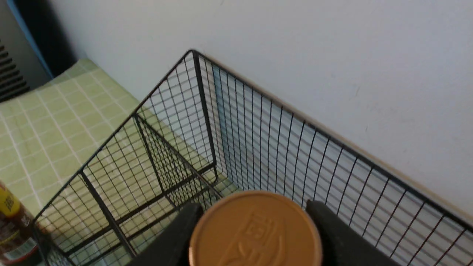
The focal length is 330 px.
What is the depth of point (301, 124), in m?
0.312
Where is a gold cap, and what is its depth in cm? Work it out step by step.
Position in the image: (255, 231)
Edges: (194, 228), (316, 228)
Apparent size = 316 − 194 = 122 px
True size ≈ 3.4 cm
Depth = focal length × true size / apparent size = 330 × 3.4 / 122 = 9.2 cm
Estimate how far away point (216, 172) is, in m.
0.560
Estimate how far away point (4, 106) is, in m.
0.734
